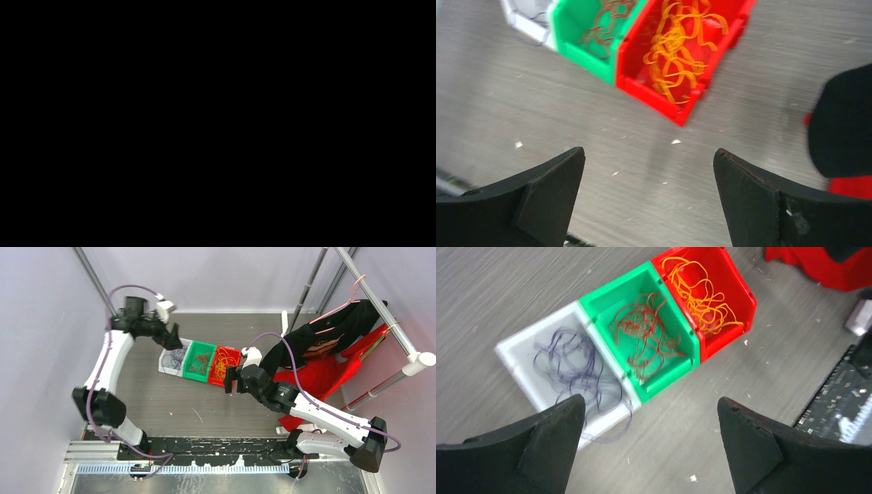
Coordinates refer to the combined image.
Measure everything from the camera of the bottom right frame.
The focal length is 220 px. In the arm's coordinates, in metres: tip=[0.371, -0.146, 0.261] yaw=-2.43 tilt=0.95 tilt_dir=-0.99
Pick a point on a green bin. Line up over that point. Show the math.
Green bin: at (669, 378)
Spot straight below the gripper: (629, 391)
Error right in the image ≈ 0.066 m
Error up in the image ≈ 0.020 m
Image right, in the arm's axes = (cos(yaw), sin(yaw)) = (cos(-2.43), sin(-2.43)) = (-0.757, -0.653)
Image up, in the arm's axes = (-sin(yaw), cos(yaw)) = (0.653, -0.757)
Move = error right × image right + error up × image up = 0.066 × (-0.757, -0.653) + 0.020 × (0.653, -0.757) = (-0.037, -0.058) m
New position = tip + move = (0.371, -0.146) + (-0.037, -0.058) = (0.334, -0.204) m
Length of the move = √((-0.037)² + (-0.058)²) = 0.069 m
Lined up before moving (within 0.02 m)? 0.069 ≥ 0.02, so no
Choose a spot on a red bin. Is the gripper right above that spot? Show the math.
Red bin: at (739, 293)
Spot straight below the gripper: (629, 391)
Error right in the image ≈ 0.180 m
Error up in the image ≈ 0.160 m
Image right, in the arm's axes = (cos(yaw), sin(yaw)) = (cos(-2.43), sin(-2.43)) = (-0.757, -0.653)
Image up, in the arm's axes = (-sin(yaw), cos(yaw)) = (0.653, -0.757)
Move = error right × image right + error up × image up = 0.180 × (-0.757, -0.653) + 0.160 × (0.653, -0.757) = (-0.032, -0.239) m
New position = tip + move = (0.371, -0.146) + (-0.032, -0.239) = (0.339, -0.385) m
Length of the move = √((-0.032)² + (-0.239)²) = 0.241 m
Lined up (within 0.02 m)? 0.241 ≥ 0.02, so no
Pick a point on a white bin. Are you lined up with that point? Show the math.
White bin: at (508, 350)
Spot straight below the gripper: (629, 391)
Error right in the image ≈ -0.159 m
Error up in the image ≈ 0.054 m
Image right, in the arm's axes = (cos(yaw), sin(yaw)) = (cos(-2.43), sin(-2.43)) = (-0.757, -0.653)
Image up, in the arm's axes = (-sin(yaw), cos(yaw)) = (0.653, -0.757)
Move = error right × image right + error up × image up = -0.159 × (-0.757, -0.653) + 0.054 × (0.653, -0.757) = (0.156, 0.063) m
New position = tip + move = (0.371, -0.146) + (0.156, 0.063) = (0.527, -0.083) m
Length of the move = √(0.156² + 0.063²) = 0.168 m
Lined up (within 0.02 m)? 0.168 ≥ 0.02, so no
